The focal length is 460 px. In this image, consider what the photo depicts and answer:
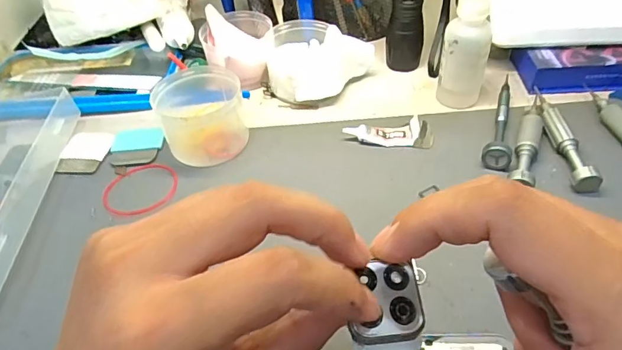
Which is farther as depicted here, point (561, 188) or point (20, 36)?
point (20, 36)

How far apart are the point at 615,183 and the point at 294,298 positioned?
27.9cm

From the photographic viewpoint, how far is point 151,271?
13.2cm

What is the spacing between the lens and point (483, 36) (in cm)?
34.1

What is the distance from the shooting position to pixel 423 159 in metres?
0.34

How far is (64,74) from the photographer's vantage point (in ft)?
1.46

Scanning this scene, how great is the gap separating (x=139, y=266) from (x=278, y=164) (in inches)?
8.78

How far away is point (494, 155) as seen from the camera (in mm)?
316

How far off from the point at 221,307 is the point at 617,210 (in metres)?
0.28

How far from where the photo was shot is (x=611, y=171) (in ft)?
1.04

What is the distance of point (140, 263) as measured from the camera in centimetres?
13.2

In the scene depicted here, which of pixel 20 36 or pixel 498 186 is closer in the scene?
pixel 498 186

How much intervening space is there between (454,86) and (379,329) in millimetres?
263

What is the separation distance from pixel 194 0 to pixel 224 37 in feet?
0.29

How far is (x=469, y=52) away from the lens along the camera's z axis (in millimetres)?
345

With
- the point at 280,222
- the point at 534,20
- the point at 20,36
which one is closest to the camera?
the point at 280,222

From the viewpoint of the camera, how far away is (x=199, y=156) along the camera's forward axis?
0.35 metres

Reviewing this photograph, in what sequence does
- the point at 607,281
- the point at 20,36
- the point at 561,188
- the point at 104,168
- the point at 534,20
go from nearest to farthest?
the point at 607,281, the point at 561,188, the point at 104,168, the point at 534,20, the point at 20,36

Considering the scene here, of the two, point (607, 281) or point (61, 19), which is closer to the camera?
point (607, 281)

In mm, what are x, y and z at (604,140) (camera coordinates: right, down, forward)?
(217, -26, 337)

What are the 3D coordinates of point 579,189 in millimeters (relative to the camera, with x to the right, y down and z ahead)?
(177, 10, 300)

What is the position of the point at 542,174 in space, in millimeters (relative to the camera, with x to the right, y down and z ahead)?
(160, 0, 315)
